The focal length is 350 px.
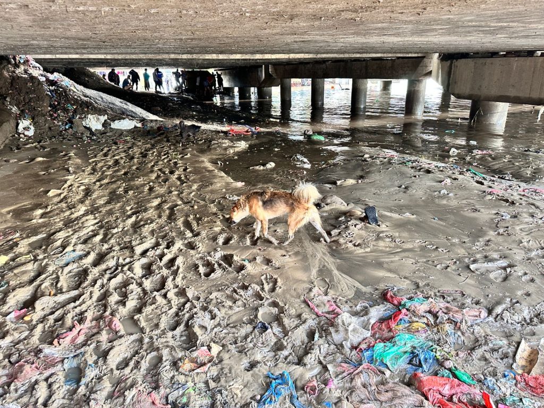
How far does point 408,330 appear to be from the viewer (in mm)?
3568

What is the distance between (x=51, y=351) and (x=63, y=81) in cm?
1400

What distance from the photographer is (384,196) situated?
7027mm

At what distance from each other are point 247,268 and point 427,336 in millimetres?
2244

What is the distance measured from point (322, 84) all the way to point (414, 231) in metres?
19.5

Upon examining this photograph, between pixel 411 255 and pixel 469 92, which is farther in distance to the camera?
pixel 469 92

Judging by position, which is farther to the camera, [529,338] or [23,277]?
[23,277]

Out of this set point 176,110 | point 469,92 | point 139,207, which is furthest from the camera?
point 176,110

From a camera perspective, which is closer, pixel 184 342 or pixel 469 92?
pixel 184 342

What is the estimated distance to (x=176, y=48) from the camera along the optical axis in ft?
28.2

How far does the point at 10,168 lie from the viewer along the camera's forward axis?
8148 mm

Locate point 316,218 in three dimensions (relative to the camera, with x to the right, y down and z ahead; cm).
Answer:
(66, 22, 520)

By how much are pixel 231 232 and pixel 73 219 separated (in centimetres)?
270

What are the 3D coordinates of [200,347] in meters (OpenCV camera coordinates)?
(-0.68, 1.37, 3.37)

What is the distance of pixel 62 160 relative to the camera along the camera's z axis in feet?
29.4

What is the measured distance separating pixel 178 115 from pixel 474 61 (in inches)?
493

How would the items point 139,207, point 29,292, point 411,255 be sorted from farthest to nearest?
point 139,207 → point 411,255 → point 29,292

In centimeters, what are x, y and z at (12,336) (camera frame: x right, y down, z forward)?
(-253, 129, 344)

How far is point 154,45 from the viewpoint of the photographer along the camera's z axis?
25.7ft

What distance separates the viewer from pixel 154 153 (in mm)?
10219

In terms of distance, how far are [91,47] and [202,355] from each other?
7.71 m

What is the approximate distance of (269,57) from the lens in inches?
585

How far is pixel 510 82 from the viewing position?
11180 millimetres
